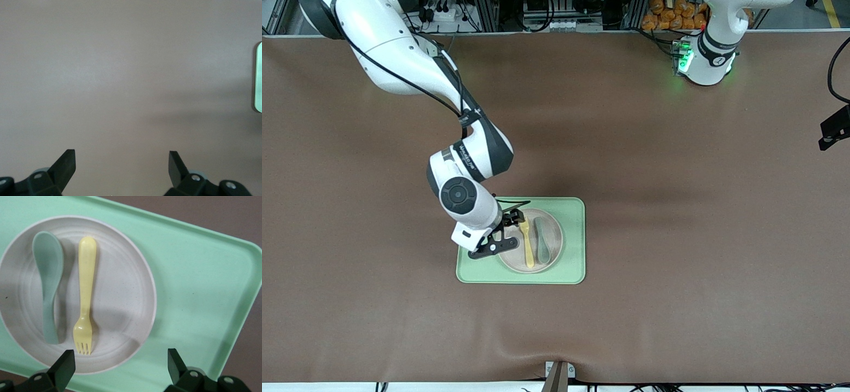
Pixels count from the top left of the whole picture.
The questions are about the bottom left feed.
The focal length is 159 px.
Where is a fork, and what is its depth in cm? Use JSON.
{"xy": [86, 298], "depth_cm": 20.5}
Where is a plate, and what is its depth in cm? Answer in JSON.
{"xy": [119, 298], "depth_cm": 21.1}
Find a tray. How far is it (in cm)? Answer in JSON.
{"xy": [196, 277], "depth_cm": 20.2}
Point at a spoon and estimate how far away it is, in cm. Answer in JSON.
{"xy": [49, 286], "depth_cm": 20.1}
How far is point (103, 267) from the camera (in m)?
0.20
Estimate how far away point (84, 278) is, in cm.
19.9
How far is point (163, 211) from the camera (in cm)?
19.3
